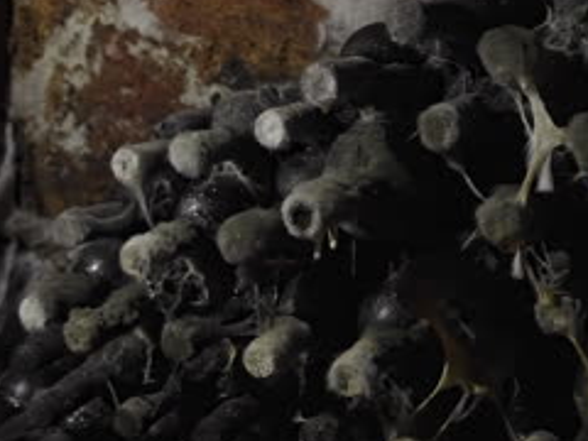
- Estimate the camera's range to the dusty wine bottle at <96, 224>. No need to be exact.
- 1.31 m.
